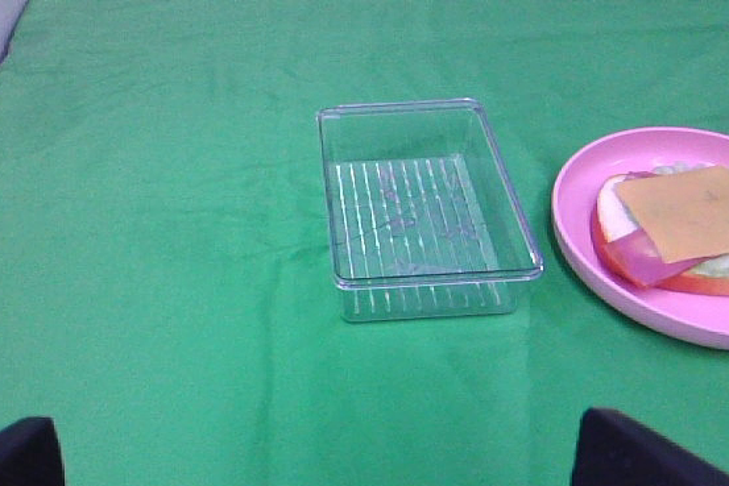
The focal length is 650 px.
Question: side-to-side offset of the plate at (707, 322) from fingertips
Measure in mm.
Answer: Close to 264 mm to the right.

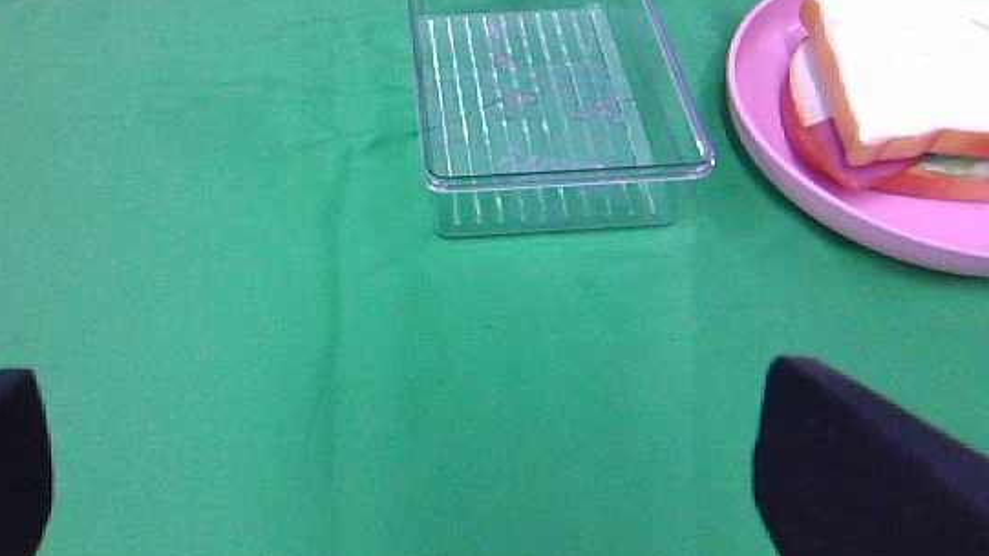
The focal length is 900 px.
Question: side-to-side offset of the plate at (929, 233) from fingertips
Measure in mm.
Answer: Close to 259 mm to the right.

